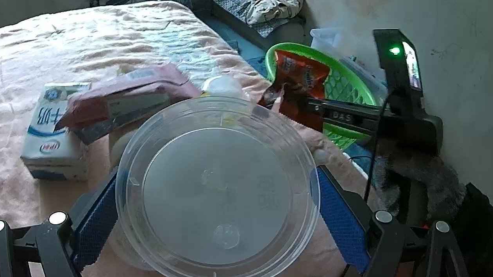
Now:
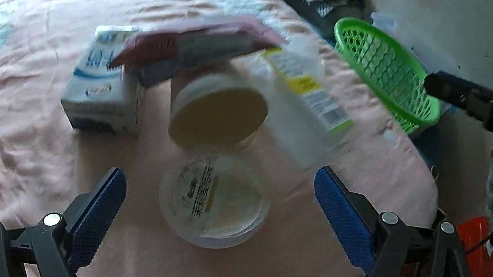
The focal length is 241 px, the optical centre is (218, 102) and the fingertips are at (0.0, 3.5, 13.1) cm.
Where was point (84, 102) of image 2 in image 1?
[39, 158]
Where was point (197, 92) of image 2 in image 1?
[128, 144]
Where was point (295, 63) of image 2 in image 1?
[219, 102]
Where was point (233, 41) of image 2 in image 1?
[153, 98]
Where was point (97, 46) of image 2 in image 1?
[45, 103]
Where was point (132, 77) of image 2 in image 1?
[75, 135]
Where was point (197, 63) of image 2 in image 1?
[126, 120]
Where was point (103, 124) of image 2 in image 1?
[57, 174]
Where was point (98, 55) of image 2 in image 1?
[46, 113]
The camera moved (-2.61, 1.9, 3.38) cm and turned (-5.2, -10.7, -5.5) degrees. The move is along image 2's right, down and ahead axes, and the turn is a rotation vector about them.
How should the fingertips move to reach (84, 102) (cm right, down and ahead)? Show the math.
Same point in image 1: (39, 158)
Lens distortion: too large to triangulate
Depth ≈ 16.5 cm
Right of the camera ≈ -10.3 cm
Down from the camera ≈ 0.0 cm
From the fingertips = (right, down, depth) − fingertips = (-10.3, 0.0, 16.5) − (0.0, 3.5, 13.1) = (-10.3, -3.5, 3.4) cm
Would closing now pinch that exact spot? no
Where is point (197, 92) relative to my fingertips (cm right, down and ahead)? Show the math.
Same point in image 1: (128, 144)
Lens distortion: too large to triangulate
Depth ≈ 16.1 cm
Right of the camera = (x − centre x) × depth / focal length = (197 − 218) × 16.1 / 241 = -1.4 cm
Down from the camera = (y − centre y) × depth / focal length = (92 − 102) × 16.1 / 241 = -0.7 cm
From the fingertips = (right, down, depth) − fingertips = (-1.4, -0.7, 16.1) − (0.0, 3.5, 13.1) = (-1.4, -4.2, 3.0) cm
Would closing now pinch that exact spot? no
